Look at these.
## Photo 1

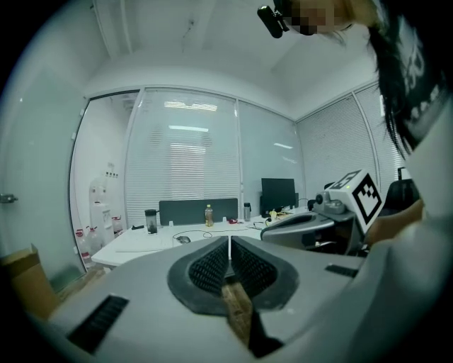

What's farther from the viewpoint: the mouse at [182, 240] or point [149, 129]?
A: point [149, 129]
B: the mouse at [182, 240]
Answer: A
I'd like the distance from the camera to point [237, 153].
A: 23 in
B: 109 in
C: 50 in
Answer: C
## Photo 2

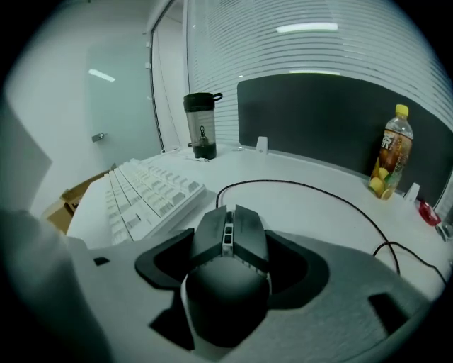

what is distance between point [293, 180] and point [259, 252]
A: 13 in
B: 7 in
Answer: B
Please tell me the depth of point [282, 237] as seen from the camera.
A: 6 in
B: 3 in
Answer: B
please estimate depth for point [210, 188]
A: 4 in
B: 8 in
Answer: B
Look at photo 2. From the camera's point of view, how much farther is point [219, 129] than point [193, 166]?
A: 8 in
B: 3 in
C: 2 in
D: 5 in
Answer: A
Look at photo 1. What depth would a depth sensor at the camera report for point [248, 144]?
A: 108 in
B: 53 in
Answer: B
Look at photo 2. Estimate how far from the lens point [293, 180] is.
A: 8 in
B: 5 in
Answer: A
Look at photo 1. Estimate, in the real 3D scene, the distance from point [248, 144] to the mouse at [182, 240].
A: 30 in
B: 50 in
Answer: B
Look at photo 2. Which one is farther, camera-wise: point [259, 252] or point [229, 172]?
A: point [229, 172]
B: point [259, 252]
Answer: A
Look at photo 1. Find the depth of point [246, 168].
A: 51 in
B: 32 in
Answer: A
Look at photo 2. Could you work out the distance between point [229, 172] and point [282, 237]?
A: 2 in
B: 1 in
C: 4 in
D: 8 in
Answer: D
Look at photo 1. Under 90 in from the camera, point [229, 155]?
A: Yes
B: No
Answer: A
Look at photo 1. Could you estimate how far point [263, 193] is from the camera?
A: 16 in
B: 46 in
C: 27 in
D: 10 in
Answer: B
